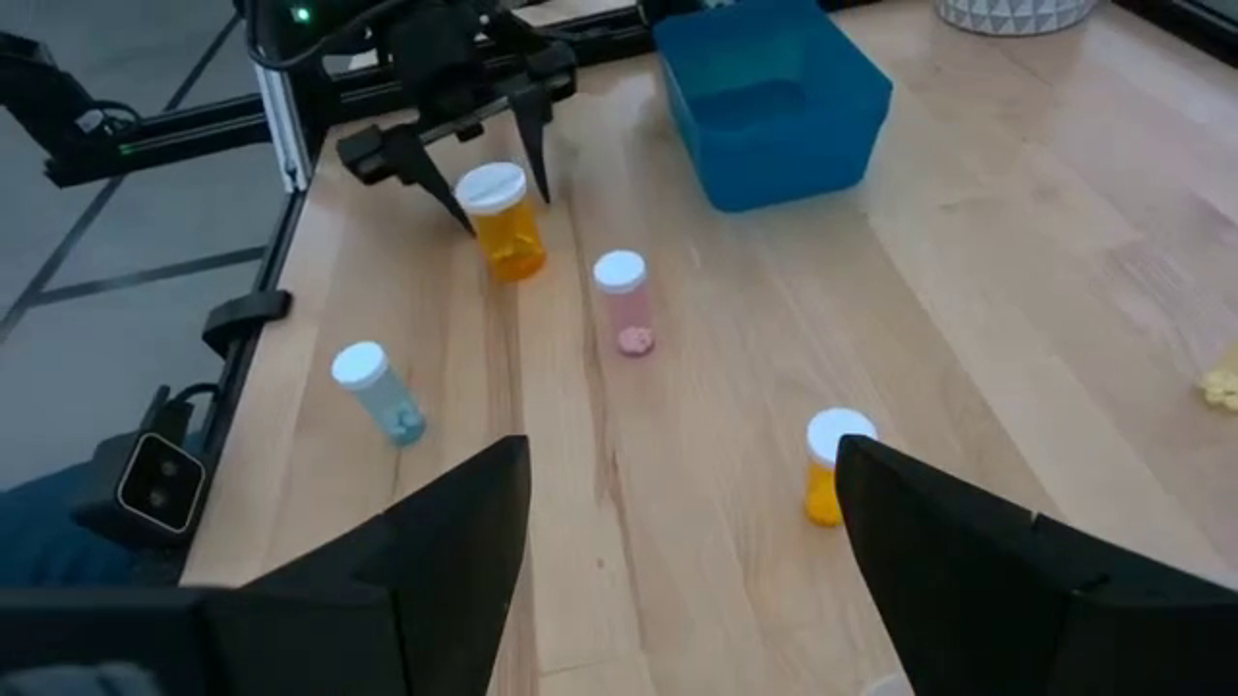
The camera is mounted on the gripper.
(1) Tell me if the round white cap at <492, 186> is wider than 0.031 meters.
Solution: Yep
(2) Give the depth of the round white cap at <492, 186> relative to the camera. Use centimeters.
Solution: About 38.5 centimeters
